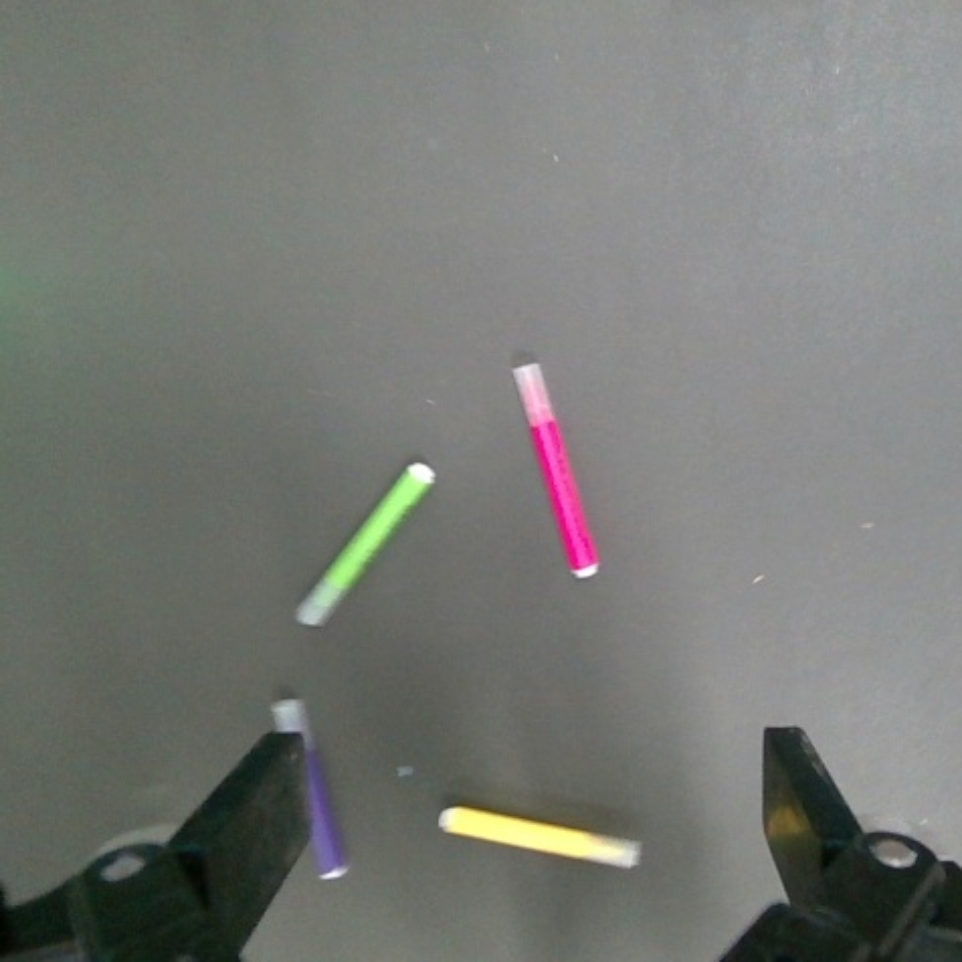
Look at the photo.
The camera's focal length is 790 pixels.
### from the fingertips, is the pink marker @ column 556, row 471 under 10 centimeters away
no

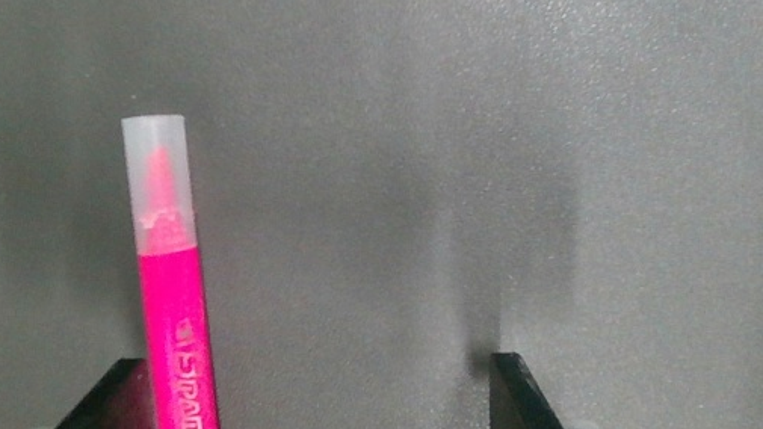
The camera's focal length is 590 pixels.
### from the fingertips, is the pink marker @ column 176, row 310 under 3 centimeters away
no

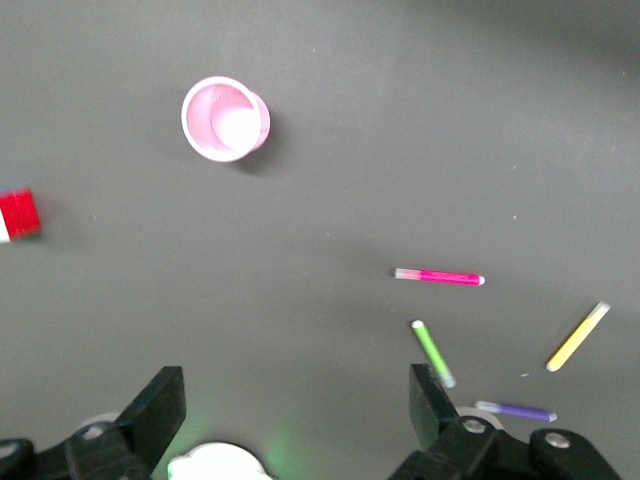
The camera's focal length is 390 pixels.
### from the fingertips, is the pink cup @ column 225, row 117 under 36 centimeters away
no

